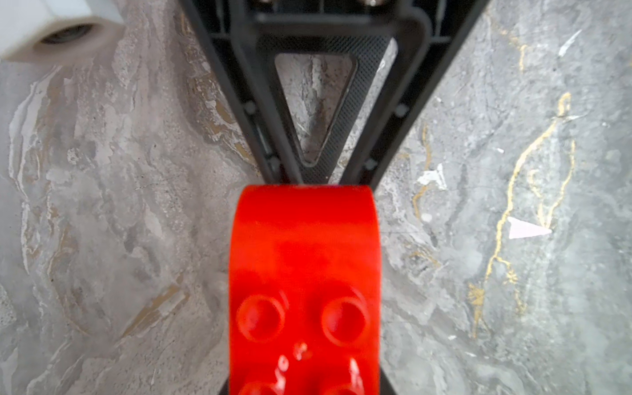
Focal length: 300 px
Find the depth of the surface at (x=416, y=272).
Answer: 6.1 inches
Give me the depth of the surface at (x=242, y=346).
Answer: 2.6 inches
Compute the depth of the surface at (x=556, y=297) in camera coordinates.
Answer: 5.8 inches
